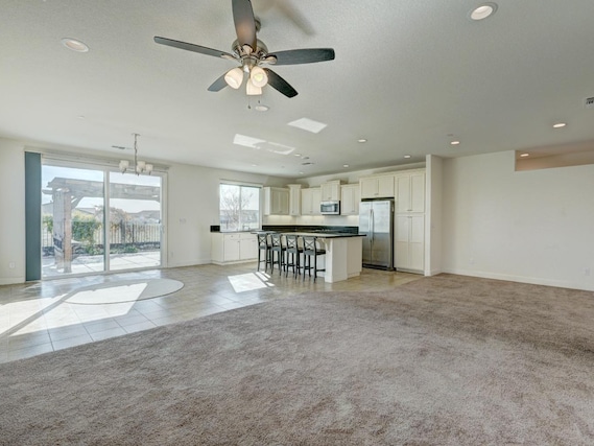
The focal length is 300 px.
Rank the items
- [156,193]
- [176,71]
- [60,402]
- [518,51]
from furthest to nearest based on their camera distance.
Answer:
1. [156,193]
2. [176,71]
3. [518,51]
4. [60,402]

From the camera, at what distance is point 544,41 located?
2341 millimetres

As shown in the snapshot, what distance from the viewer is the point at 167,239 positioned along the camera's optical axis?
7897mm

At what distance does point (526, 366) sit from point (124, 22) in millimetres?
4358

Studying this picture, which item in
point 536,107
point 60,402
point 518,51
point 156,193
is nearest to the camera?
point 60,402

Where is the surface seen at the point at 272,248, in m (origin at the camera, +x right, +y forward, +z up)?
(-0.56, 7.21, -0.61)

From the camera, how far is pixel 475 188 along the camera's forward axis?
661 cm

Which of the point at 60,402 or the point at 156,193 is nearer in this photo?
the point at 60,402

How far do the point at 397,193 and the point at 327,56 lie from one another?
5807 mm

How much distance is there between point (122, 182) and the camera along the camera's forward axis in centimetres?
734

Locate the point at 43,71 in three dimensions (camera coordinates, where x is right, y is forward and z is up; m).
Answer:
(-2.55, 3.13, 1.53)

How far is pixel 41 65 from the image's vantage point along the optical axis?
300 centimetres

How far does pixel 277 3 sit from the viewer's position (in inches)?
80.5

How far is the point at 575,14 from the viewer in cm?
202

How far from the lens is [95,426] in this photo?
6.15ft

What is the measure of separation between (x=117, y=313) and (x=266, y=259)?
3724 millimetres

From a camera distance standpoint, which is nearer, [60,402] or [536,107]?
[60,402]

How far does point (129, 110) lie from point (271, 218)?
21.0ft

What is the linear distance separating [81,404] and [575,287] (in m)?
7.51

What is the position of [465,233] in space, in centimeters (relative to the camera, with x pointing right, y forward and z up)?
(396, 681, -25)

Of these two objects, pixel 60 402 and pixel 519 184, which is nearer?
pixel 60 402

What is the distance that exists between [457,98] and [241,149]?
13.8 ft

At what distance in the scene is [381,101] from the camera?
3.66m
